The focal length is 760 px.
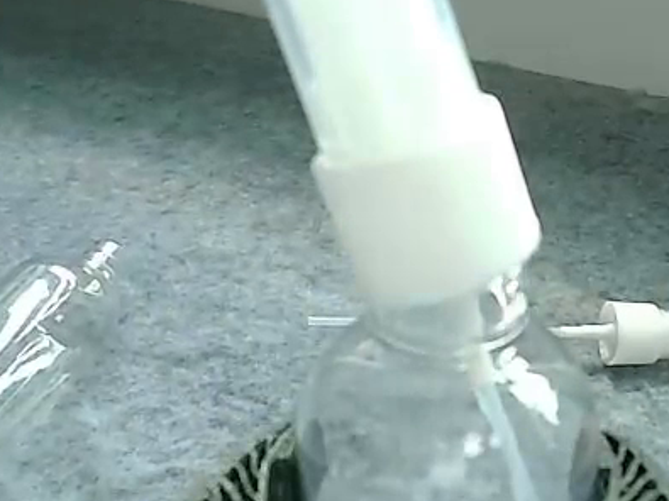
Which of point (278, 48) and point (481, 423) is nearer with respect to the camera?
point (481, 423)

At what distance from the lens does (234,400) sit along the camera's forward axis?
270 mm

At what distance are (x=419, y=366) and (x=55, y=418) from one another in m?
0.213

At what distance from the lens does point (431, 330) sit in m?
0.086

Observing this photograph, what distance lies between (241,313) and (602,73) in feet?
0.882

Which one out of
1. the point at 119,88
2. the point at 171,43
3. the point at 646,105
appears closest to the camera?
the point at 646,105

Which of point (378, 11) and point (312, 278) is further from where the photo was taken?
point (312, 278)

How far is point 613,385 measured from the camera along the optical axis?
26.0 centimetres

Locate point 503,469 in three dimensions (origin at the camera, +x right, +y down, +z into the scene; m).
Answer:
(0.021, 0.027, 0.090)

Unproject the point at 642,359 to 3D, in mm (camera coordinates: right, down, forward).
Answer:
(109, 39, 259)

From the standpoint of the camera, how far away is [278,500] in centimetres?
10.3

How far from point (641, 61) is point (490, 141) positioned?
15.45 inches

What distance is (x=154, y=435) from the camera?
10.24 inches

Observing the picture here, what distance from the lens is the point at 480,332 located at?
8.6 centimetres

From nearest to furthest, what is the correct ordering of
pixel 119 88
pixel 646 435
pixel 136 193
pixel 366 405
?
pixel 366 405 < pixel 646 435 < pixel 136 193 < pixel 119 88

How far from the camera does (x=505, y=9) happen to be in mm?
452

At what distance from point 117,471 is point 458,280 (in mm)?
199

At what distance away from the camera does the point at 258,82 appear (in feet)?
1.560

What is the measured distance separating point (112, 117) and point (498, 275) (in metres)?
0.400

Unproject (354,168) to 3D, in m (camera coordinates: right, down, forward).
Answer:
(0.002, -0.008, 0.078)

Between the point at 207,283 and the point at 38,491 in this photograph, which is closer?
the point at 38,491

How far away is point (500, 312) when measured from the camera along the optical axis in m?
0.086

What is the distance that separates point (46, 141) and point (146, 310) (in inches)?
6.48
